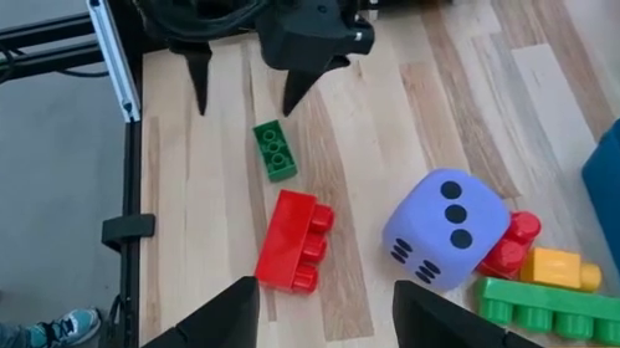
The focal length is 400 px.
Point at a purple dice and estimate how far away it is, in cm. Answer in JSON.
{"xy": [446, 225], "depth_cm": 32.5}
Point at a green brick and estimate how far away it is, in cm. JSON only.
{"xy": [272, 144], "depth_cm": 43.9}
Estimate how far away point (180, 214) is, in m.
0.446
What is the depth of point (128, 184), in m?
0.468
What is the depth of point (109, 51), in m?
0.470
